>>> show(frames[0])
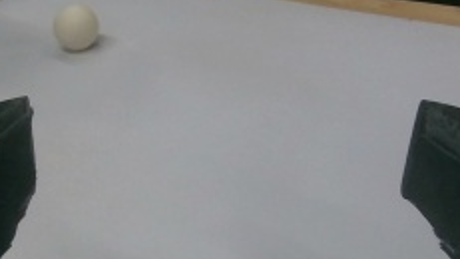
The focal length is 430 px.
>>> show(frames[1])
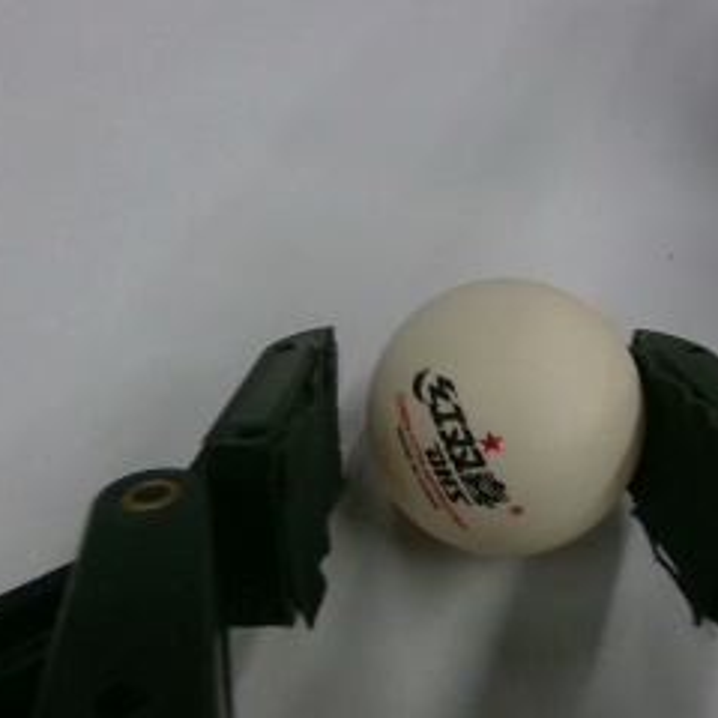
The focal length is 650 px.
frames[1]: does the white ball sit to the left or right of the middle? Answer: right
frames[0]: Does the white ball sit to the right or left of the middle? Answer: left
